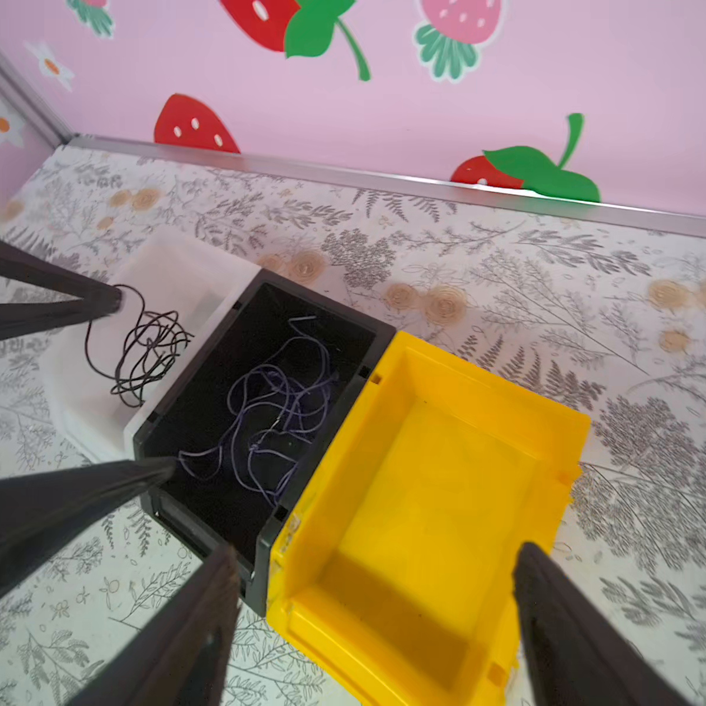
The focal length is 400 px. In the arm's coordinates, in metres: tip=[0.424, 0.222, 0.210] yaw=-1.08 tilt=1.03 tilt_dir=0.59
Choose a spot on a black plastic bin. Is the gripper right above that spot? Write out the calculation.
Black plastic bin: at (243, 513)
Spot straight below the gripper: (425, 595)
Offset right in the image ≈ -0.135 m
Offset up in the image ≈ 0.049 m
Image right, in the arm's axes = (cos(yaw), sin(yaw)) = (cos(-1.08), sin(-1.08)) = (0.471, -0.882)
Image up, in the arm's axes = (-sin(yaw), cos(yaw)) = (0.882, 0.471)
Move = offset right * image right + offset up * image up = -0.135 * (0.471, -0.882) + 0.049 * (0.882, 0.471) = (-0.020, 0.142) m
Goal = tip + move = (0.424, 0.222) + (-0.020, 0.142) = (0.404, 0.364) m
Distance to move = sqrt((-0.020)^2 + 0.142^2) = 0.143 m
Lined up (within 0.02 m)? 0.143 >= 0.02, so no
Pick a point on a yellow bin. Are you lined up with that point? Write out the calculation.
Yellow bin: at (443, 476)
Spot straight below the gripper: (425, 595)
Offset right in the image ≈ 0.018 m
Offset up in the image ≈ 0.069 m
Image right, in the arm's axes = (cos(yaw), sin(yaw)) = (cos(-1.08), sin(-1.08)) = (0.471, -0.882)
Image up, in the arm's axes = (-sin(yaw), cos(yaw)) = (0.882, 0.471)
Move = offset right * image right + offset up * image up = 0.018 * (0.471, -0.882) + 0.069 * (0.882, 0.471) = (0.069, 0.017) m
Goal = tip + move = (0.424, 0.222) + (0.069, 0.017) = (0.493, 0.239) m
Distance to move = sqrt(0.069^2 + 0.017^2) = 0.071 m
Lined up (within 0.02 m)? 0.071 >= 0.02, so no
